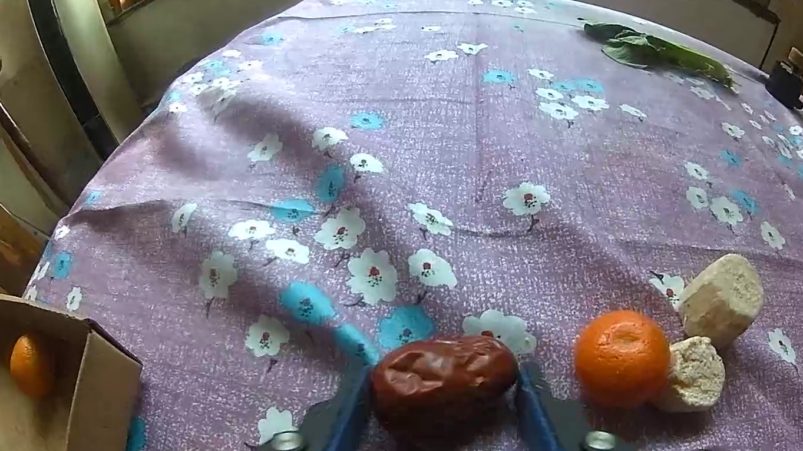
| the wrinkled red date at (443, 380) breadth | 2.9 cm |
| estimated depth of the orange tangerine at (622, 357) | 10.5 cm |
| the wrinkled red date at (443, 380)–the orange tangerine at (622, 357) distance | 5.8 cm |
